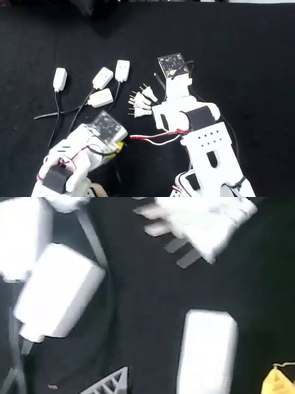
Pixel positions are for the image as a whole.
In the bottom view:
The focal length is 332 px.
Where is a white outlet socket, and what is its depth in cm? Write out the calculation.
Pixel: (207, 366)
Edge pixels: (178, 370), (232, 377)
Span in the image = √((232 − 178)² + (377 − 370)²) = 54 px
Actual span ≈ 2.8 cm
Distance from the camera = focal length × actual span / span in the image = 332 × 2.8 / 54 = 17.2 cm
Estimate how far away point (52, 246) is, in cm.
21.1
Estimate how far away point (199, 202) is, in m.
0.211
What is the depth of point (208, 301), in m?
0.196
